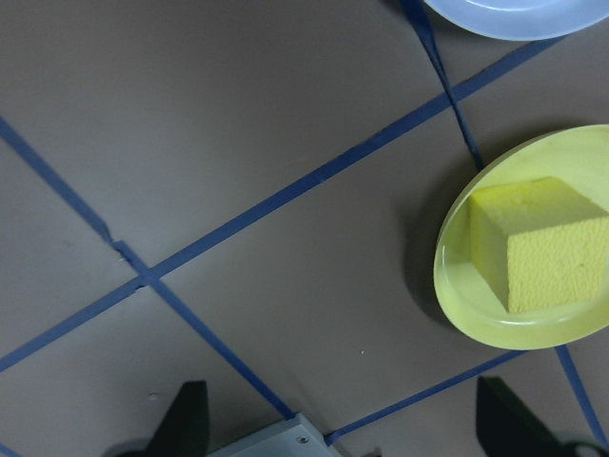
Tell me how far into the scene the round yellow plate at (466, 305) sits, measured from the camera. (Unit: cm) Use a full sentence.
The depth of the round yellow plate at (466, 305) is 33.7 centimeters.
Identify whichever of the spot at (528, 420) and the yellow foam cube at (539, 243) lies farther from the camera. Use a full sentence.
Between the spot at (528, 420) and the yellow foam cube at (539, 243), the object deeper in the scene is the yellow foam cube at (539, 243).
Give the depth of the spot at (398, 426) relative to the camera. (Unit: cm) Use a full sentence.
The depth of the spot at (398, 426) is 42.9 centimeters.
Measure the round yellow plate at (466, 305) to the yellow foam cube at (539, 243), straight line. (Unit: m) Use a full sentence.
A string stretched from the round yellow plate at (466, 305) to the yellow foam cube at (539, 243) would measure 0.099 meters.
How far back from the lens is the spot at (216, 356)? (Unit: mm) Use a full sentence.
Measured from the camera, the spot at (216, 356) is 368 millimeters away.
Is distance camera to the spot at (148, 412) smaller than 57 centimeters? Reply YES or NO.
YES.
